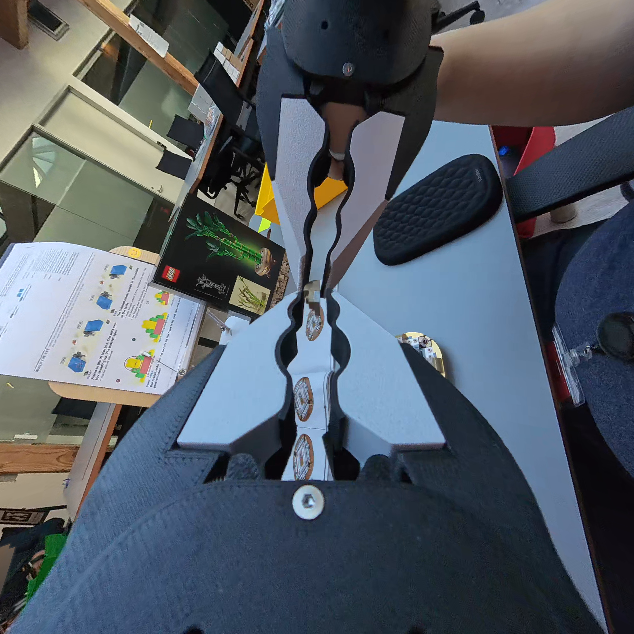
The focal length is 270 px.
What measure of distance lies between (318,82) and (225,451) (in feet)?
0.56

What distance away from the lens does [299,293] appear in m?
0.13

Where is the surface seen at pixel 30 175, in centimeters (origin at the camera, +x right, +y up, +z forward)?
(-366.9, 181.7, 340.7)

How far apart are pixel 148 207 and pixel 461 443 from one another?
17.732 feet

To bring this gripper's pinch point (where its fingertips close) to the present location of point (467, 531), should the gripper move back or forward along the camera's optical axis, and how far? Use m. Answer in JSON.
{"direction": "back", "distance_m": 0.107}

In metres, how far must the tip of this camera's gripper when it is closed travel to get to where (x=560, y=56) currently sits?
0.26

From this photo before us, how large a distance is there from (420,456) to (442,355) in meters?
0.29

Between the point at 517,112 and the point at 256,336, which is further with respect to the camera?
the point at 517,112

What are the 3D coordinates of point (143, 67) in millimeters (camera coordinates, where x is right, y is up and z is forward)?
(-3156, 4552, 4847)

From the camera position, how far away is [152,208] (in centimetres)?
437.1

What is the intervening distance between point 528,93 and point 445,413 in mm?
288

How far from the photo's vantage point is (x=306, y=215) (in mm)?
146

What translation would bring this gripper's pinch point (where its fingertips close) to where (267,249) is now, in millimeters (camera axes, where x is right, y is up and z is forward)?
(-114, 145, 471)

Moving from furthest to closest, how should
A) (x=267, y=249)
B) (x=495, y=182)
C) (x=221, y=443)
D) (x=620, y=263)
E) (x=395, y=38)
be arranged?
1. (x=267, y=249)
2. (x=495, y=182)
3. (x=620, y=263)
4. (x=395, y=38)
5. (x=221, y=443)

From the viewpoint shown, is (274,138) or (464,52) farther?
(464,52)

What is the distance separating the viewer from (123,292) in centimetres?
58.1

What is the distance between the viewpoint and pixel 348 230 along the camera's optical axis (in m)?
0.15

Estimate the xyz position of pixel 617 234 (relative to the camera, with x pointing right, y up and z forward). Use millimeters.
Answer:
(243, 66, 215)

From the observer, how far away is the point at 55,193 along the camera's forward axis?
11.644 ft

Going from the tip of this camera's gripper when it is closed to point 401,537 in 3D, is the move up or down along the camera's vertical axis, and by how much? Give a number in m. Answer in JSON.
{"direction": "down", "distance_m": 0.052}

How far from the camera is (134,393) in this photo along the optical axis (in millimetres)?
538

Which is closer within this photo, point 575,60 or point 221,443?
point 221,443

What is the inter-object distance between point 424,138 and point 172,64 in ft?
17.12

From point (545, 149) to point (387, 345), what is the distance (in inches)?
47.82

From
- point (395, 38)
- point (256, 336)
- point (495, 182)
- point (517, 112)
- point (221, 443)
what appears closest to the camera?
point (221, 443)

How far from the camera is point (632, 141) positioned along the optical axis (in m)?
0.30

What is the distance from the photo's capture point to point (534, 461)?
0.770 ft
